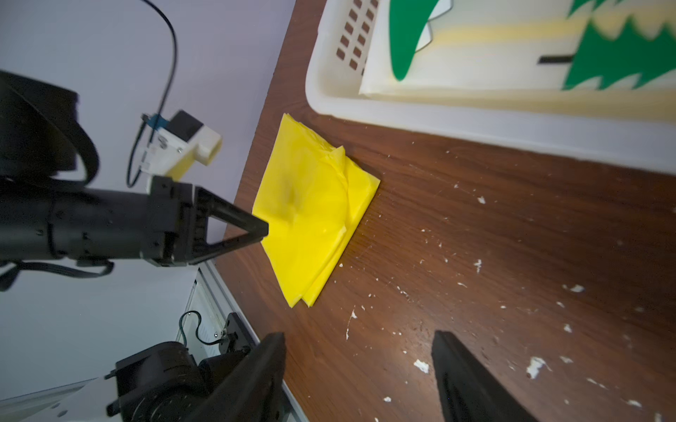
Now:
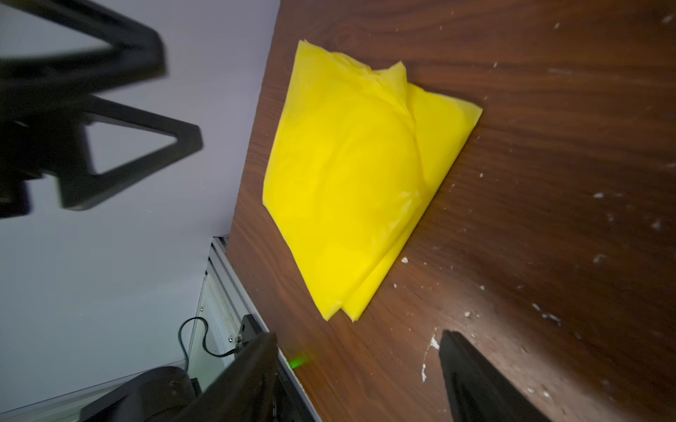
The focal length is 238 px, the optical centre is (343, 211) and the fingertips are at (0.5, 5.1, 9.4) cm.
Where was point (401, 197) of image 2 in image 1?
[338, 226]
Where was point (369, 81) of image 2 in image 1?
[324, 154]
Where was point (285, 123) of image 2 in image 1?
[270, 167]
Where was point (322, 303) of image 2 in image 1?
[289, 296]
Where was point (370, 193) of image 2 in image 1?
[322, 223]
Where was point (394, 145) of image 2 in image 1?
[336, 195]
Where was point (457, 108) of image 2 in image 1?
[368, 178]
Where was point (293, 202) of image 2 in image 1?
[274, 225]
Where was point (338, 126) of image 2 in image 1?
[305, 177]
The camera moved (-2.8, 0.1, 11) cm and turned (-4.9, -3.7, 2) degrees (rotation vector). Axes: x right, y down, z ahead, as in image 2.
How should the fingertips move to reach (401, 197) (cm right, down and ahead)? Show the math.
Match in image 1: (338, 226)
Lens distortion: small
With the camera's turn undone = (338, 226) rotated by (4.9, 3.7, -2) degrees = (354, 206)
Shift in x = 354 − 401 = -47 px
Pixels from centre = 354 − 343 = 11 px
Depth = (focal length × move right − pixels from centre × move ahead) / shift = (238 × (-2.8) − 11 × 11) / (-47) = (-666.4 − 121) / (-47) = -787.4 / (-47) = 16.8 cm
Right of the camera = (x − centre x) × depth / focal length = (401 − 343) × 16.8 / 238 = 4.1 cm
Down from the camera = (y − centre y) × depth / focal length = (197 − 211) × 16.8 / 238 = -1.0 cm
From the fingertips = (right, down, depth) − fingertips = (4.1, -1.0, 16.8) − (0.5, 5.1, 9.4) = (3.6, -6.1, 7.4) cm
Between the fingers? no
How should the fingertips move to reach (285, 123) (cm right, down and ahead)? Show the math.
Match in image 1: (270, 167)
Lens distortion: small, but non-square pixels can throw off triangulation
Depth ≈ 28.9 cm
Right of the camera ≈ -7.1 cm
Down from the camera ≈ -10.0 cm
From the fingertips = (right, down, depth) − fingertips = (-7.1, -10.0, 28.9) − (0.5, 5.1, 9.4) = (-7.6, -15.1, 19.5) cm
Between the fingers? no
